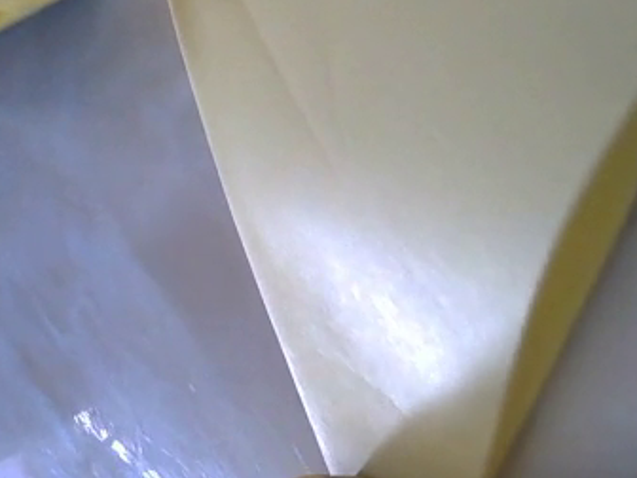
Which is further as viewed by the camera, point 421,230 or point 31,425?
point 31,425

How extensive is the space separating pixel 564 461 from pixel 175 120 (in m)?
0.06

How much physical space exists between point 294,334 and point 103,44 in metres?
0.05

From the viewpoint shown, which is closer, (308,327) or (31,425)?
(308,327)

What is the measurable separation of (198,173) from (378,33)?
1.41 inches

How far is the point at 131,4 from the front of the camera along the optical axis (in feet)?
0.33

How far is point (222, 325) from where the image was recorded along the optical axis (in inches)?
4.09

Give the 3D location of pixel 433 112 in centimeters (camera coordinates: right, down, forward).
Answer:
(1.1, -1.2, 7.2)

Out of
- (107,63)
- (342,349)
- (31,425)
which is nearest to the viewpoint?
(342,349)

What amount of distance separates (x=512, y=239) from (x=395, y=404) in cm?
2.6

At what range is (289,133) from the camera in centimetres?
8.6

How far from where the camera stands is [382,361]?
0.08 meters

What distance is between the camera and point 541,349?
70 mm

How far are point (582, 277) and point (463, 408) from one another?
0.067ft

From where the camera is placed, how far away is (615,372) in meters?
0.07

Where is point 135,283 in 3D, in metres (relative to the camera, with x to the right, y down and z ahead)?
(-0.029, 0.007, 0.118)

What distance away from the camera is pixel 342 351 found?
88mm

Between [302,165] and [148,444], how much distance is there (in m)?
0.07

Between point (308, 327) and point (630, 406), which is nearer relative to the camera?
point (630, 406)

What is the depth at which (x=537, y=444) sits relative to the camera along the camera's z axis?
7.2cm

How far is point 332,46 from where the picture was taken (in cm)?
7.8

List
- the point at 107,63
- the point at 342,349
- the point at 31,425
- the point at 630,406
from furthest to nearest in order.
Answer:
the point at 31,425
the point at 107,63
the point at 342,349
the point at 630,406

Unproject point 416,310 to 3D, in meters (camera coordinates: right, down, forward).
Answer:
(0.010, 0.007, 0.079)
